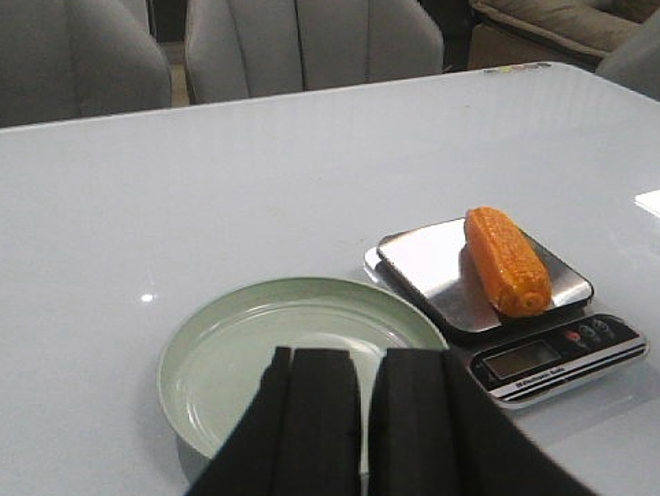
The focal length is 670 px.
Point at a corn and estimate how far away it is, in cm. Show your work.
Pixel: (507, 260)
Edges: (476, 274), (534, 249)
Size in pixels = √((534 − 476)² + (274 − 249)²) = 63 px
Physical size ≈ 4.7 cm
Distance from the camera = focal length × physical size ÷ size in pixels = 670 × 4.7 ÷ 63 = 50.0 cm
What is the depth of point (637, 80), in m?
1.13
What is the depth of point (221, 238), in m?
0.64
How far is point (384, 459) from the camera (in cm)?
8.8
